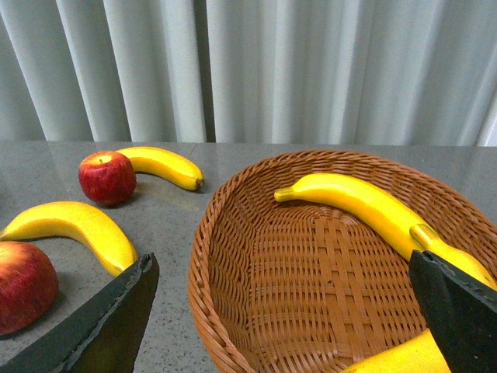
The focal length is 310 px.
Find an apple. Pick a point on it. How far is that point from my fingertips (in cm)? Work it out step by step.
Where the fingertips would meet: at (273, 259), depth ≈ 10.0 cm
Apple: at (28, 275), depth ≈ 24.3 cm
Forward = object depth − fingertip depth = 24.3 − 10.0 = 14.3 cm
Right of the fingertips ≈ -18.3 cm
Down from the fingertips ≈ 4.5 cm
Distance = √(forward² + right² + down²) = √(14.3² + (-18.3)² + 4.5²) = 23.7 cm
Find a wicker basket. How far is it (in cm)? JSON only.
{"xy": [297, 289], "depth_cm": 27.5}
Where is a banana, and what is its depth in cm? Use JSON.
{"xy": [80, 221], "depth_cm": 32.7}
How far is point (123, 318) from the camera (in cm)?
8.2
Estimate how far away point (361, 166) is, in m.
0.389
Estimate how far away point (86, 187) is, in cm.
39.2
